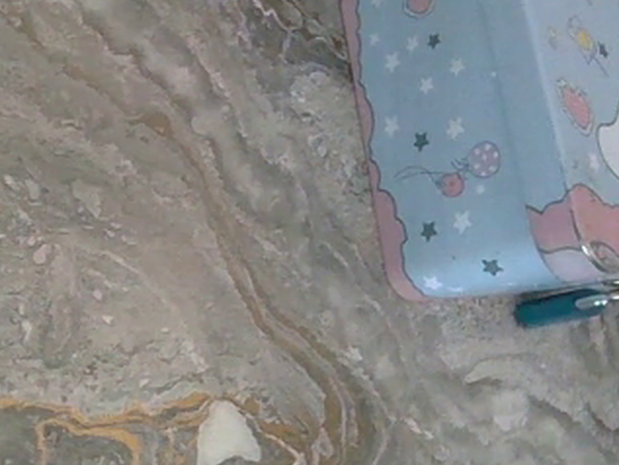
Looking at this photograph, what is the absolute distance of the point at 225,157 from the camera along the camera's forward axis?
0.776 feet

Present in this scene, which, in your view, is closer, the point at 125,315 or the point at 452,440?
the point at 125,315

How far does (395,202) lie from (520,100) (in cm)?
5.8

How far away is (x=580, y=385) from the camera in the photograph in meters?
0.341

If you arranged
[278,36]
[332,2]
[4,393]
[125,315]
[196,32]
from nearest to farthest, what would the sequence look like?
1. [4,393]
2. [125,315]
3. [196,32]
4. [278,36]
5. [332,2]

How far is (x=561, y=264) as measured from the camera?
226 millimetres

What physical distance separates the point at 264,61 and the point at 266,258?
0.225ft

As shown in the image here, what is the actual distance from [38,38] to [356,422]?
15.1cm

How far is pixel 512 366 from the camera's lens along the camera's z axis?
31.1 centimetres

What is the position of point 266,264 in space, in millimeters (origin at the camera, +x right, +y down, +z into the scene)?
(-14, 10, 238)

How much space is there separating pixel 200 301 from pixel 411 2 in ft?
0.419

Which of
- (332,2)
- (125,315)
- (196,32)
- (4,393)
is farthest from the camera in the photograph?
(332,2)

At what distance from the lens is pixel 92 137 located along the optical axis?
0.206 metres

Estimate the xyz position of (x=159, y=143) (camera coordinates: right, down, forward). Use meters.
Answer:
(-0.044, -0.026, 0.221)

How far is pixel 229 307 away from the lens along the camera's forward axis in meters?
0.225

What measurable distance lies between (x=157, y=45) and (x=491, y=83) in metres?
0.103

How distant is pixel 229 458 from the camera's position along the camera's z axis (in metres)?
0.215

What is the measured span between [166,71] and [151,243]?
5.5 cm

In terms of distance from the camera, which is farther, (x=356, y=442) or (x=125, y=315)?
(x=356, y=442)

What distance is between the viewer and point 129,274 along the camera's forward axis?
0.205 metres

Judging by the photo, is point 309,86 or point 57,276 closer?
point 57,276

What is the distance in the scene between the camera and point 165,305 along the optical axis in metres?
0.211

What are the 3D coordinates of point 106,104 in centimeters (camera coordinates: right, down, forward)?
(-5.8, -3.6, 21.1)
